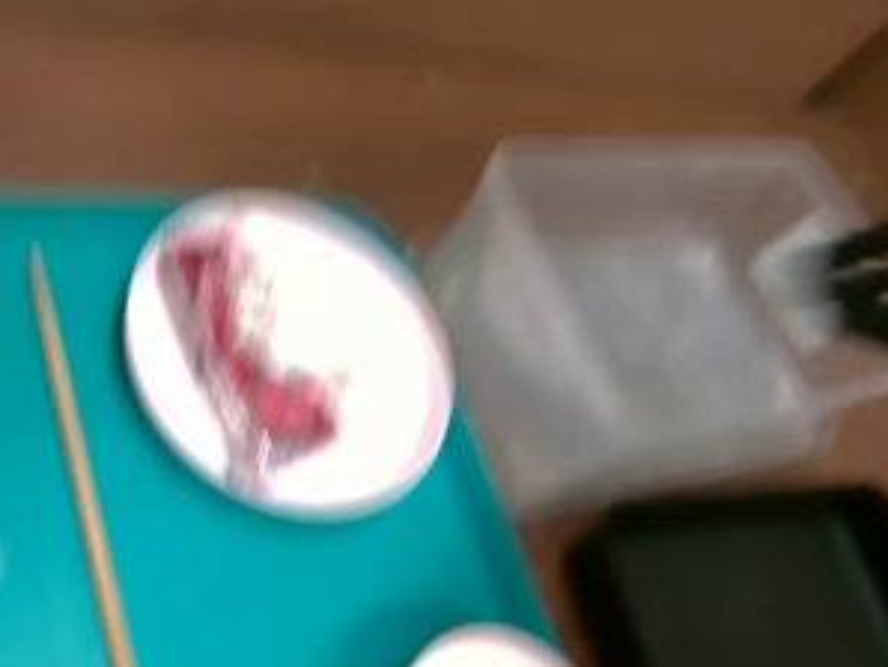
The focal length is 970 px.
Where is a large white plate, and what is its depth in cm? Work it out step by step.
Location: (356, 329)
Edges: (144, 248), (430, 462)
Size in pixels = √((430 − 144)² + (462 − 248)²) = 357 px
Physical size ≈ 18.9 cm
Depth = focal length × physical size / size in pixels = 970 × 18.9 / 357 = 51.4 cm
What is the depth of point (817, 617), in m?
0.610
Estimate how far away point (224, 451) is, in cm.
47.8
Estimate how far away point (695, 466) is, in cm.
59.1
